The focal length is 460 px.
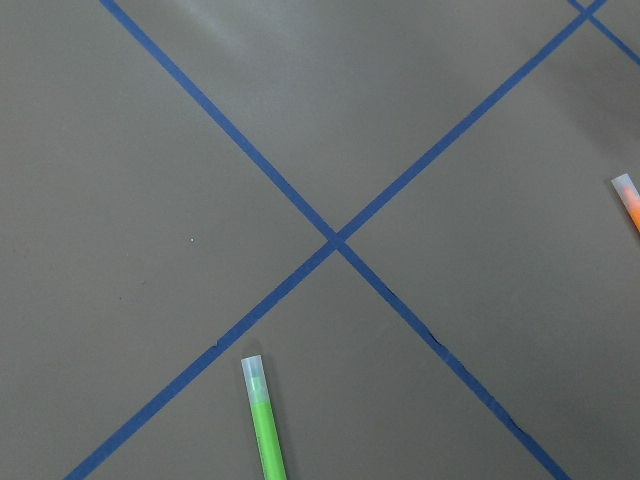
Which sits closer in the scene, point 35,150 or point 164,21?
point 35,150

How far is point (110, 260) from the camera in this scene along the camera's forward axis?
14.90 inches

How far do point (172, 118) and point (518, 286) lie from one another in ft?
1.143

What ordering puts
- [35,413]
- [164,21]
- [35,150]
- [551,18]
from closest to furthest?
1. [35,413]
2. [35,150]
3. [164,21]
4. [551,18]

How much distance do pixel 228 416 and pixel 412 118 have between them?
317mm

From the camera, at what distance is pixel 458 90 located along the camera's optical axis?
47.0cm

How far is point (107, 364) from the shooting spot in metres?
0.357

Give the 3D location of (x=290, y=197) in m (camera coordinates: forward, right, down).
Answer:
(0.414, -0.026, -0.040)

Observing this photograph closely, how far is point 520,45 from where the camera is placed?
19.56 inches

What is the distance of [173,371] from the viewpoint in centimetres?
36.3

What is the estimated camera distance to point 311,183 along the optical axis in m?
0.421

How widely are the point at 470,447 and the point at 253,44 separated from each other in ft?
1.352

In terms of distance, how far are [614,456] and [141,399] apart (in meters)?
0.395

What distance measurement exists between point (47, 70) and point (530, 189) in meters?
0.462

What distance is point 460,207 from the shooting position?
436mm

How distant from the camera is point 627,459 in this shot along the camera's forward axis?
0.394 m

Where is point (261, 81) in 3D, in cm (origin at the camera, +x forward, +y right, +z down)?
(44.1, -5.6, -15.3)

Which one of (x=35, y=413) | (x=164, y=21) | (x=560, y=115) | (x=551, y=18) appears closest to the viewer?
(x=35, y=413)

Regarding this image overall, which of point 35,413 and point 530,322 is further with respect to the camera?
point 530,322

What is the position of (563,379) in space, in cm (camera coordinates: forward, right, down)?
(40.5, 21.3, 12.0)

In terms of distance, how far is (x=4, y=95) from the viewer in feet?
1.320

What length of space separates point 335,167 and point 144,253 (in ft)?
0.601

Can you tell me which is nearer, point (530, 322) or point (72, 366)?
point (72, 366)
